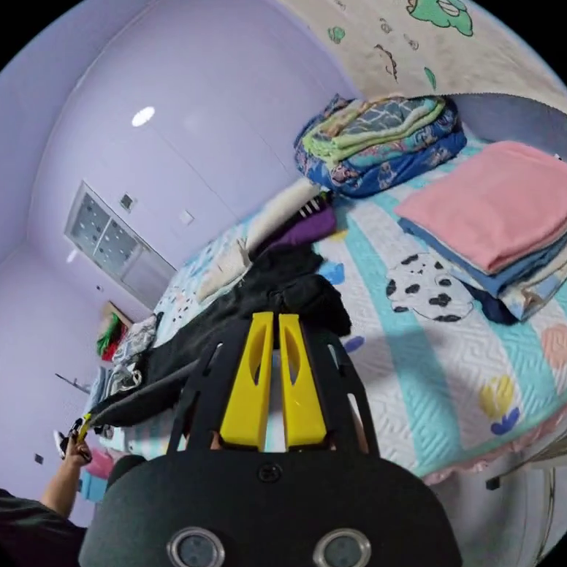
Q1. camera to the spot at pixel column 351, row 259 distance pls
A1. 19.5 inches

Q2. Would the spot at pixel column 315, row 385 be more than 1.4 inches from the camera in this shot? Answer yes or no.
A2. yes

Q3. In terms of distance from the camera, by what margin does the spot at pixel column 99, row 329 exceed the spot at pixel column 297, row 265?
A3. 60.5 inches

